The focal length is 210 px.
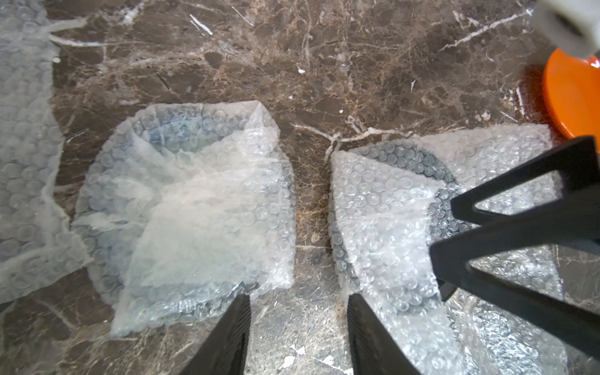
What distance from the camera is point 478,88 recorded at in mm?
273

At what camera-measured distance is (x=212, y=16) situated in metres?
0.206

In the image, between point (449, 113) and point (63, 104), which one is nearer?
point (63, 104)

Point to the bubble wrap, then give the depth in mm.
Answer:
(194, 201), 140 mm

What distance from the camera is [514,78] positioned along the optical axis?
29.2 centimetres

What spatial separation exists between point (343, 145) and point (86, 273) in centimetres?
23.4

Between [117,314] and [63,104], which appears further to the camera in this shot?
[63,104]

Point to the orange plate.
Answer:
[571,94]

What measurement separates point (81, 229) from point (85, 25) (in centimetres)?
16.9

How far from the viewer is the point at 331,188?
0.185 metres

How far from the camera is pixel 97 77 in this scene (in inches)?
6.88

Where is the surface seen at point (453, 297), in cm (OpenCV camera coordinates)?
(16.2, 10.7, 21.7)

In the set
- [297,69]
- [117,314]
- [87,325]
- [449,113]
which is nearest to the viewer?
[117,314]

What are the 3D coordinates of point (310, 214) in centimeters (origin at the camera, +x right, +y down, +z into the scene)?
(1.2, 2.4, 19.8)

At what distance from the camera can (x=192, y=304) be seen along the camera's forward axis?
14.2cm

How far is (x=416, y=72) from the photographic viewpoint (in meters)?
0.253

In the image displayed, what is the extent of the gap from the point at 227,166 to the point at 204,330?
121 mm

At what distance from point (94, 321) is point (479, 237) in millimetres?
240

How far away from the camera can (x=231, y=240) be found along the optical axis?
5.65 inches
